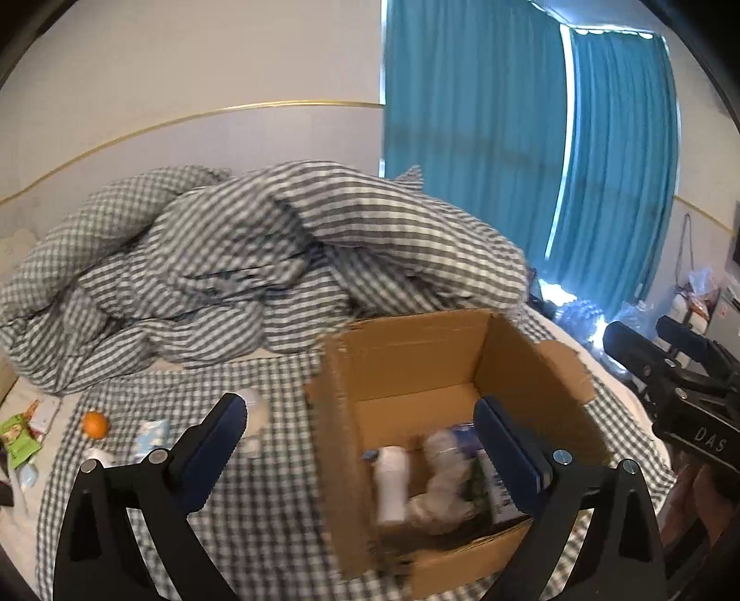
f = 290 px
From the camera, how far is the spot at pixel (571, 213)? 65.8 inches from the camera.
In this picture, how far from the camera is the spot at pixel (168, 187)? It's 17.3 inches away.
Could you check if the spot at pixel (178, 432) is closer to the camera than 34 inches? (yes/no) Yes.
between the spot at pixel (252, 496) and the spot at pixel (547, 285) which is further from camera the spot at pixel (547, 285)
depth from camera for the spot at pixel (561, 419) About 10.0 inches from the camera.
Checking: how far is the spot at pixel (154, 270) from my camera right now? That's 16.8 inches.
